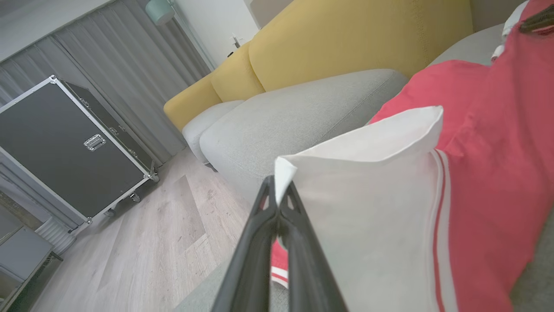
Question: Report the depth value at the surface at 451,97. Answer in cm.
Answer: 28.9

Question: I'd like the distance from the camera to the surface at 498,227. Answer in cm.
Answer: 13.5

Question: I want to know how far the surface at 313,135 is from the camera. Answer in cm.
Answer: 52.2

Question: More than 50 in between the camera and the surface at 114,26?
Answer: yes

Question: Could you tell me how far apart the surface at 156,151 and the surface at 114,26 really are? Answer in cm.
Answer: 167.9

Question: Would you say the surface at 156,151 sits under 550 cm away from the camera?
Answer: yes

